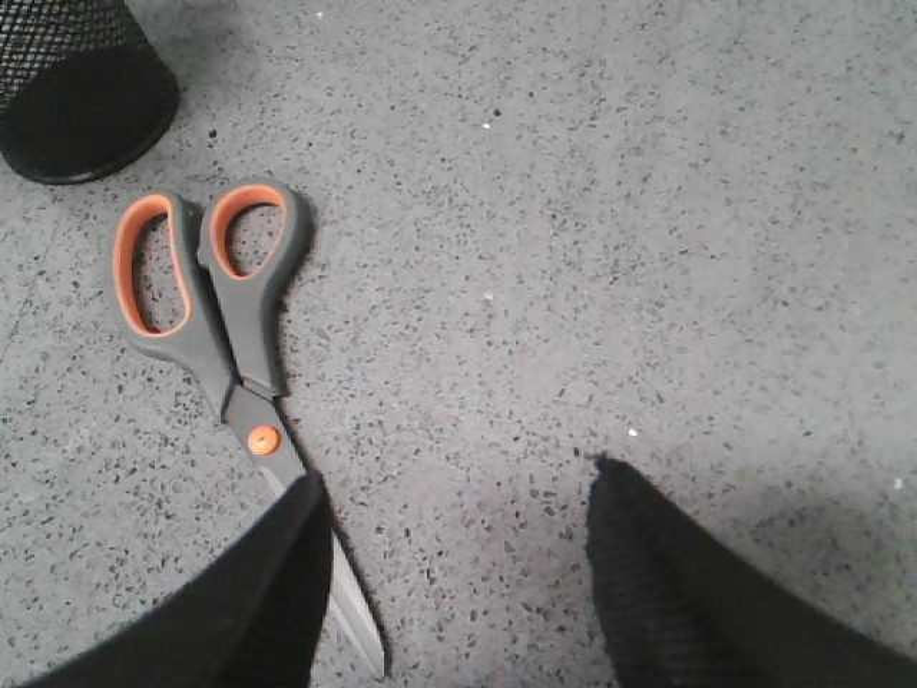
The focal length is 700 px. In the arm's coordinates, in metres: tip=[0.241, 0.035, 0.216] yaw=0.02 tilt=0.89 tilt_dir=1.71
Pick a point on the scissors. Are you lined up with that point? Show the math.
Scissors: pixel (224, 337)
Spot straight below the gripper: (521, 610)
Gap right in the image ≈ -0.098 m
Gap up in the image ≈ 0.094 m
Image right, in the arm's axes = (cos(yaw), sin(yaw)) = (cos(0.02), sin(0.02)) = (1.000, 0.020)
Image up, in the arm's axes = (-sin(yaw), cos(yaw)) = (-0.020, 1.000)
Move = gap right × image right + gap up × image up = -0.098 × (1.000, 0.020) + 0.094 × (-0.020, 1.000) = (-0.100, 0.092) m
New position = tip + move = (0.241, 0.035) + (-0.100, 0.092) = (0.141, 0.127) m
Distance to move = √((-0.100)² + 0.092²) = 0.136 m
Lined up (within 0.02 m)? 0.136 ≥ 0.02, so no
